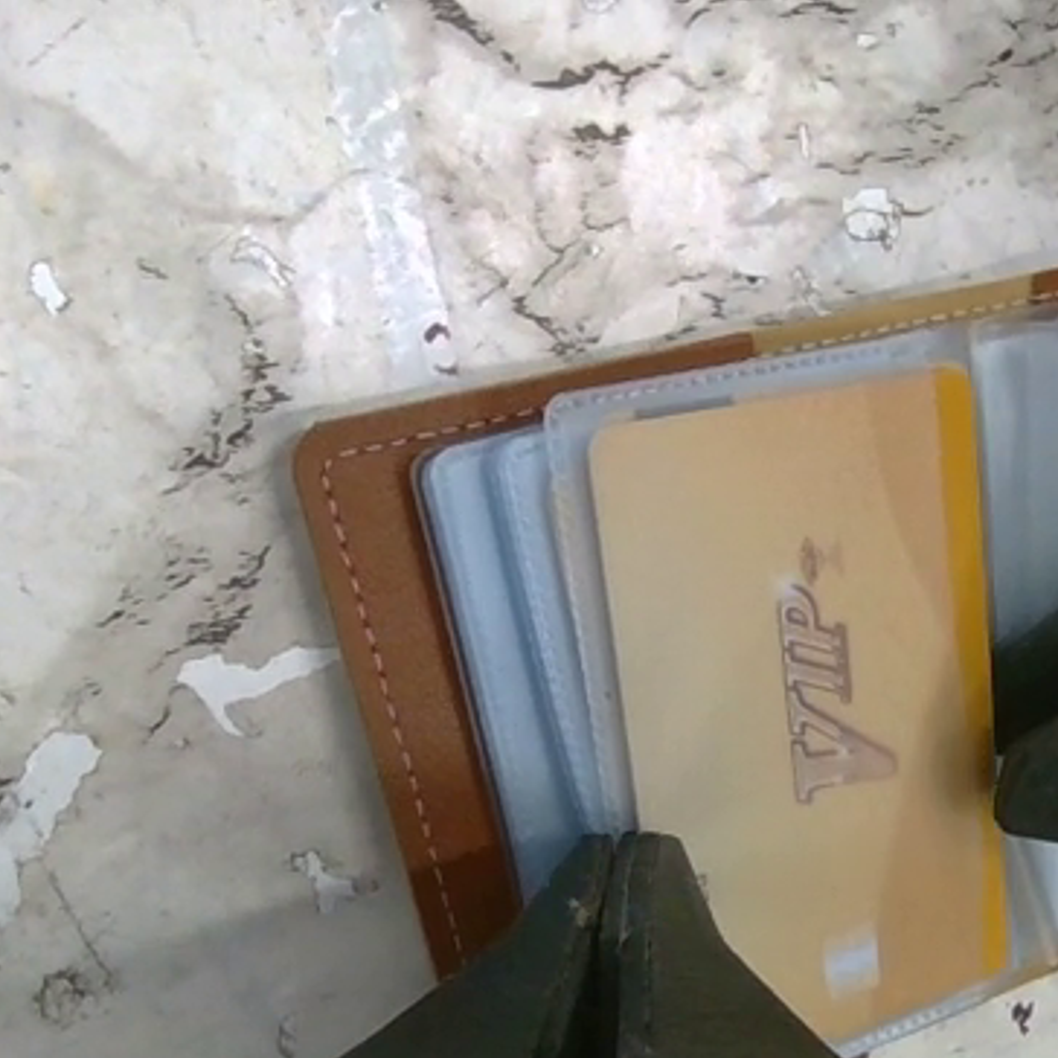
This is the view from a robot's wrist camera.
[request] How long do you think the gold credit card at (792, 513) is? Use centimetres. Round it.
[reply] 9 cm
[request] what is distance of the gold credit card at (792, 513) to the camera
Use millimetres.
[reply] 151 mm
